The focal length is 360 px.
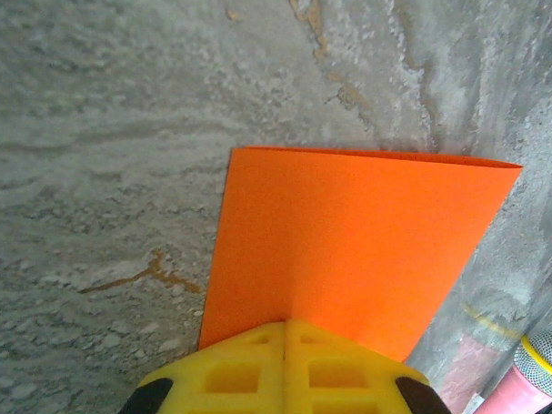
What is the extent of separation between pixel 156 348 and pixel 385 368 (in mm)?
44

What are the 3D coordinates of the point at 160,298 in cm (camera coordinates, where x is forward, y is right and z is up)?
(6.5, -2.1, -1.7)

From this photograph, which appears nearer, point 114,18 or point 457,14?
point 114,18

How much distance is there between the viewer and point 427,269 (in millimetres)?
118

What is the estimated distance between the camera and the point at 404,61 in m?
0.071

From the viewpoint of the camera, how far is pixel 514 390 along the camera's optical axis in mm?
305

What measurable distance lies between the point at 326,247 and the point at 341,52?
0.042m

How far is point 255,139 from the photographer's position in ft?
0.198

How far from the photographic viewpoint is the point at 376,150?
8.0 centimetres

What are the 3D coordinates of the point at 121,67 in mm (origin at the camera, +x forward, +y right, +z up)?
(44, -19, 17)

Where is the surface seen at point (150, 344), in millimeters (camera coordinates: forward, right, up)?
(69, -24, -27)

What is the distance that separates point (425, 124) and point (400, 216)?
2.4 centimetres

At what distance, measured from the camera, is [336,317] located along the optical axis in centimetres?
10.1

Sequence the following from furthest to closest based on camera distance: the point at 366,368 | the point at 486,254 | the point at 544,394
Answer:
1. the point at 544,394
2. the point at 486,254
3. the point at 366,368

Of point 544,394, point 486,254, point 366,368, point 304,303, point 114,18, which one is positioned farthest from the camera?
point 544,394

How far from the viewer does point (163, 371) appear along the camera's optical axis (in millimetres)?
66

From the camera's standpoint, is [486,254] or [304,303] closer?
[304,303]

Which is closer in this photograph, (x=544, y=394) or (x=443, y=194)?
(x=443, y=194)

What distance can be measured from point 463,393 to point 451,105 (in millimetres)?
281

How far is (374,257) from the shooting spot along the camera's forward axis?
0.096 metres

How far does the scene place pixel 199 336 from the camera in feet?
0.249

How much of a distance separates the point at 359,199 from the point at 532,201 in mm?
121

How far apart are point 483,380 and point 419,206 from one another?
0.968 feet
